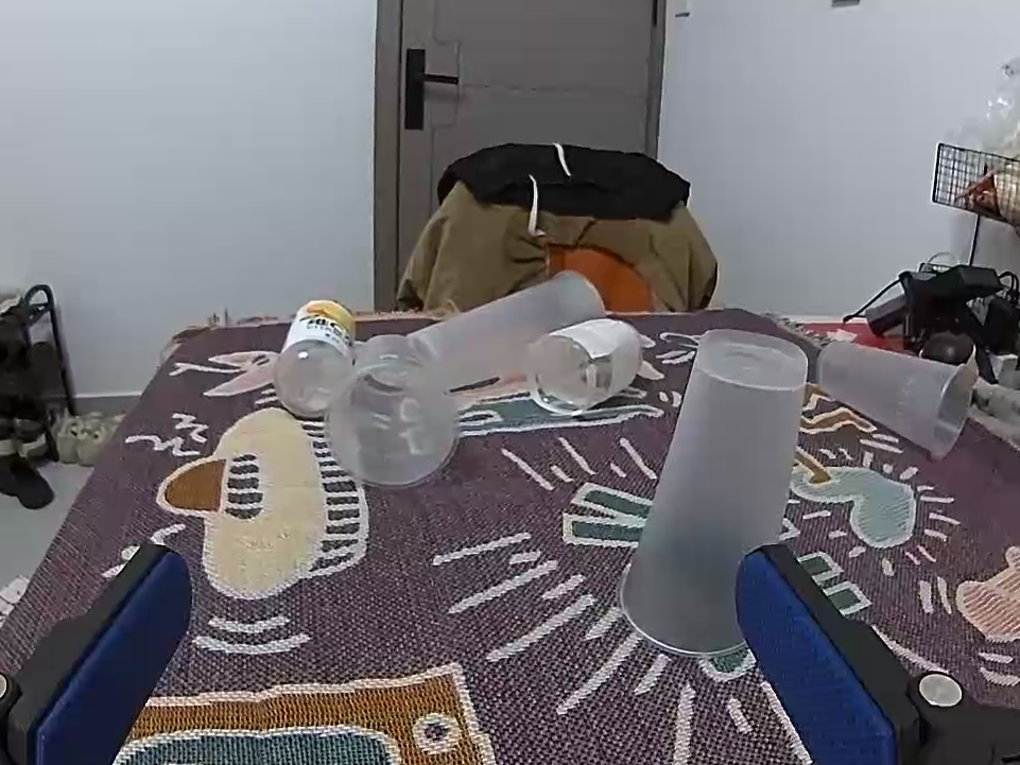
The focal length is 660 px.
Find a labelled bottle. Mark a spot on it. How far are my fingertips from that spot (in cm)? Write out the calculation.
Where the fingertips would meet: pixel (458, 529), depth ≈ 13.1 cm
Labelled bottle: pixel (574, 365), depth ≈ 52.1 cm
Forward = object depth − fingertip depth = 52.1 − 13.1 = 39.0 cm
Right of the fingertips ≈ 9.3 cm
Down from the fingertips ≈ -3.0 cm
Straight-line distance = √(forward² + right² + down²) = √(39.0² + 9.3² + (-3.0)²) = 40.2 cm
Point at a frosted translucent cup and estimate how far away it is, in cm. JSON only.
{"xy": [722, 490], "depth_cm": 26.9}
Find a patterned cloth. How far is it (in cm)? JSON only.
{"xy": [410, 763], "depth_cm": 23.4}
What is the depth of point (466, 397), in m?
0.56
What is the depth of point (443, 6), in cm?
167.2
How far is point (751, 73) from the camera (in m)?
1.43
